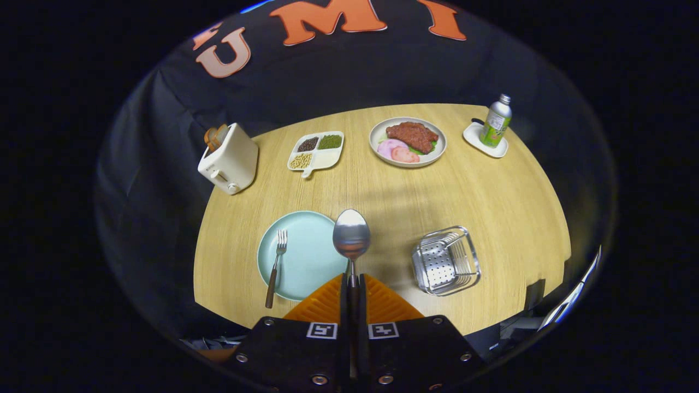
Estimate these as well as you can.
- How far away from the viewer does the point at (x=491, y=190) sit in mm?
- Roughly 330 millimeters from the viewpoint.
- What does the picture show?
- A gripper holds a spoon over a wooden table set with a plate and fork, a toaster, a wire basket, a bottle and dishes of food.
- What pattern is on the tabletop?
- Light wood grain
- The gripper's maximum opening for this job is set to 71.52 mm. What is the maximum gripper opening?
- The maximum gripper opening is 71.52 mm.
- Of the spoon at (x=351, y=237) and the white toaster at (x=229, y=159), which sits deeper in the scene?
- That would be the white toaster.
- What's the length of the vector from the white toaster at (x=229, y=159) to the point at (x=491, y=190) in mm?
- Looks like 673 millimeters.
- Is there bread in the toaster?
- Yes, bread is sticking out of the toaster.
